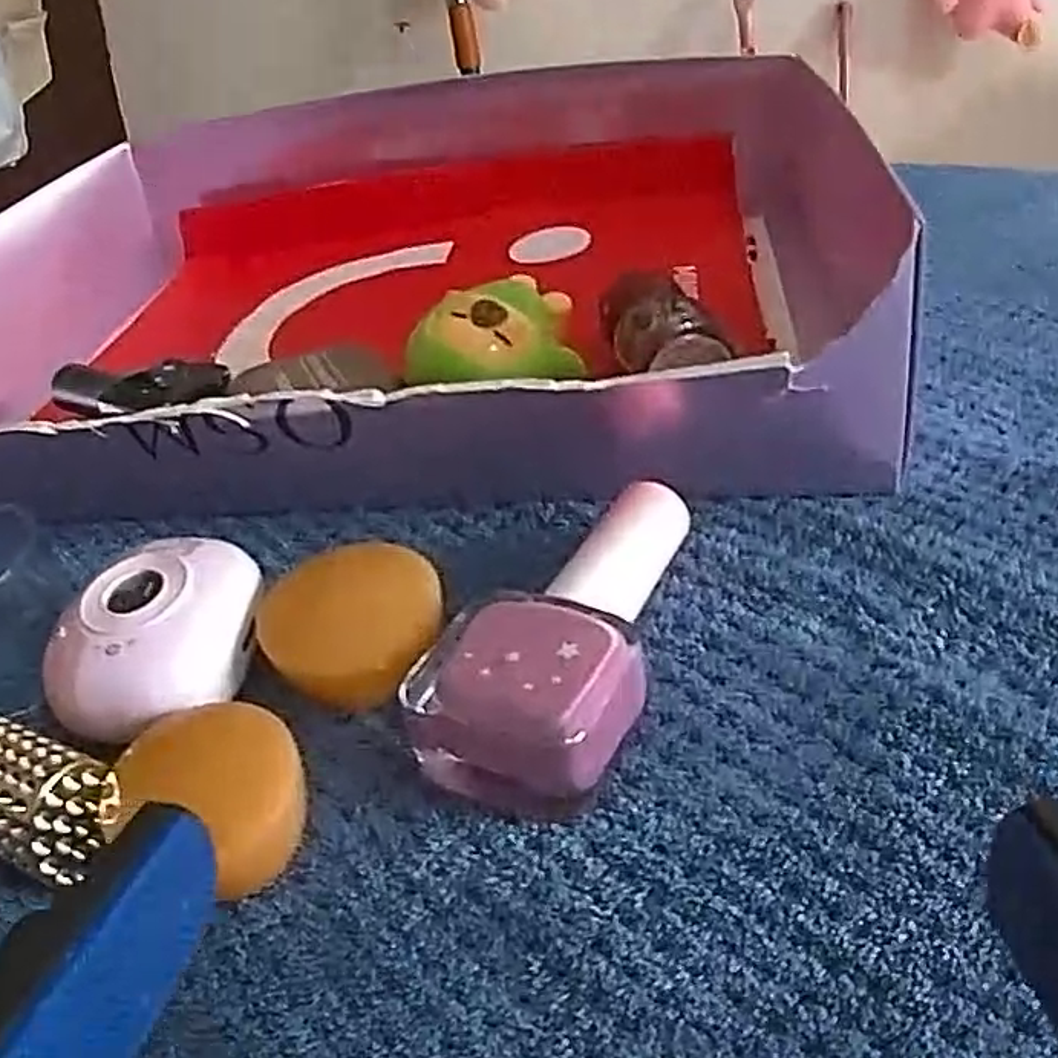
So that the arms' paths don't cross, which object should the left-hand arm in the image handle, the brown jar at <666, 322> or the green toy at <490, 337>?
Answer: the green toy
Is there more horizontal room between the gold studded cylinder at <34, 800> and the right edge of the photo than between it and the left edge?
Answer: yes
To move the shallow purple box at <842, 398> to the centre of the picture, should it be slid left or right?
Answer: left
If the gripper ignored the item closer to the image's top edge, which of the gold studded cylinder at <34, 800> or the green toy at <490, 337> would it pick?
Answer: the gold studded cylinder
